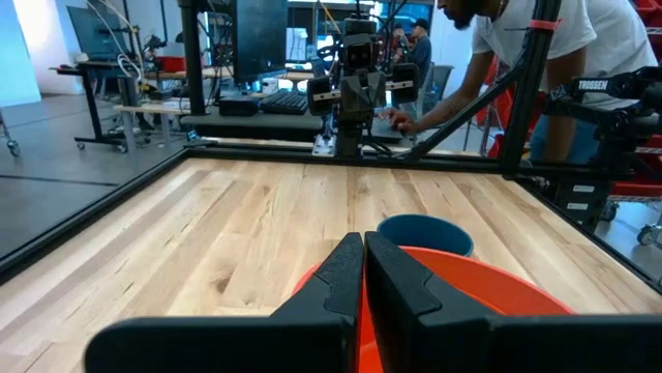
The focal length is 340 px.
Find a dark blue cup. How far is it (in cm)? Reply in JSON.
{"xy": [419, 231], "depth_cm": 31.5}
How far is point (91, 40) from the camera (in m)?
3.465
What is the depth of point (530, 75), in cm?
68.0
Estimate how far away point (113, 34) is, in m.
3.466
